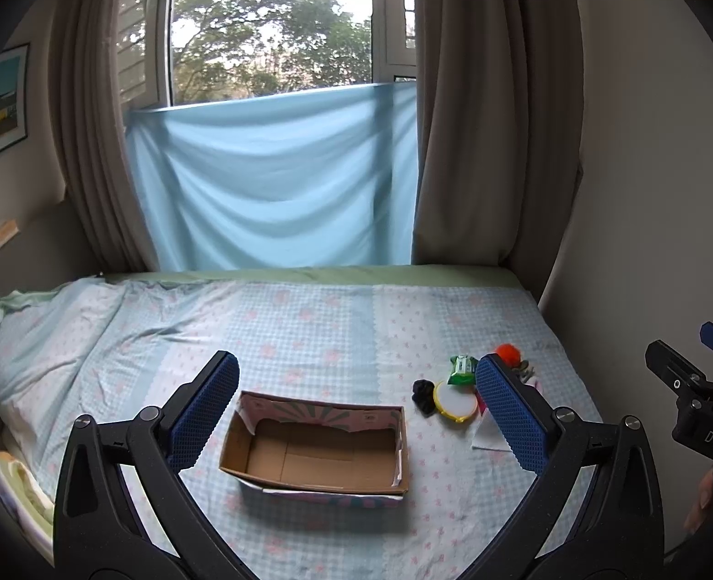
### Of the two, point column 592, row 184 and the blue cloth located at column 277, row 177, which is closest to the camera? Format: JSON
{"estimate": "point column 592, row 184"}

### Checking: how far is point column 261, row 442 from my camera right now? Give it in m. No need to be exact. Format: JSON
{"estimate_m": 0.51}

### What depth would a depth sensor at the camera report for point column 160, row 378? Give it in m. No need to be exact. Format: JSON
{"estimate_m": 0.62}

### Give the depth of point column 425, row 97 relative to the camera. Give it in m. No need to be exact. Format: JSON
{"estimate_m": 0.68}

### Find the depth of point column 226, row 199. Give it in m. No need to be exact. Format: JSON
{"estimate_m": 1.06}

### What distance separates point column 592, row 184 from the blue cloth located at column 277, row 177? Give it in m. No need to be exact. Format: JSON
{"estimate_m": 1.15}

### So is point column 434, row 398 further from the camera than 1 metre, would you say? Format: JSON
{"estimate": false}

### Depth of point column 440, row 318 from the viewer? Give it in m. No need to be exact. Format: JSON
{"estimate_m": 0.78}

